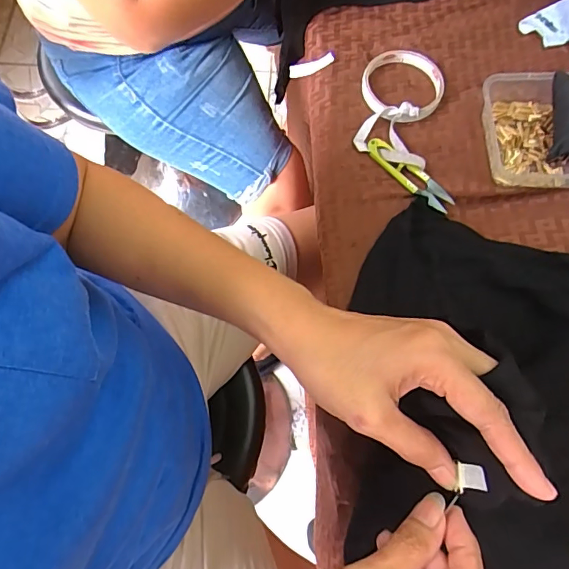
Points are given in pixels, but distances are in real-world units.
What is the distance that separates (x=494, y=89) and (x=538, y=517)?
41.0 cm

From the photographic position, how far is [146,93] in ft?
2.044

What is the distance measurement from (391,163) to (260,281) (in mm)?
240

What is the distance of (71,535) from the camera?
24.5cm

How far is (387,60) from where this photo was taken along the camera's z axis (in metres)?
0.485

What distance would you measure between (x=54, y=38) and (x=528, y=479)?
0.717m

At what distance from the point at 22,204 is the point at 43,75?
0.582 meters

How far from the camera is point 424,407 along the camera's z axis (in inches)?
10.09

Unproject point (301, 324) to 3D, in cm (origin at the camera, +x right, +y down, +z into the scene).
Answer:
(1.0, 2.3, 25.0)

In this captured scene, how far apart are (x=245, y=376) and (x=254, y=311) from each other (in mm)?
343

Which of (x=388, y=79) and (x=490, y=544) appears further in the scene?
(x=388, y=79)

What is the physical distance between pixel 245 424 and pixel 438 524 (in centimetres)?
37.1

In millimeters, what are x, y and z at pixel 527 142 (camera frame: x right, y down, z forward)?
(247, -144, 451)

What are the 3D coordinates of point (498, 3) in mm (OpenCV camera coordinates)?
(250, -327, 516)

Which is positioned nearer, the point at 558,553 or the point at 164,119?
the point at 558,553

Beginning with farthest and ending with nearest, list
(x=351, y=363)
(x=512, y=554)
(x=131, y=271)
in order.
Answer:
(x=512, y=554)
(x=131, y=271)
(x=351, y=363)

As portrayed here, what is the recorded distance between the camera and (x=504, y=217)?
1.467 ft

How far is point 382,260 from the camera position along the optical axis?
0.409 meters

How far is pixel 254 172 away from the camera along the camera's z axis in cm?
67.3

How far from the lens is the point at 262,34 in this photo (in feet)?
2.646

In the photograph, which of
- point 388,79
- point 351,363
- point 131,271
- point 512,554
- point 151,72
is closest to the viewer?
point 351,363

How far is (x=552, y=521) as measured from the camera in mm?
353
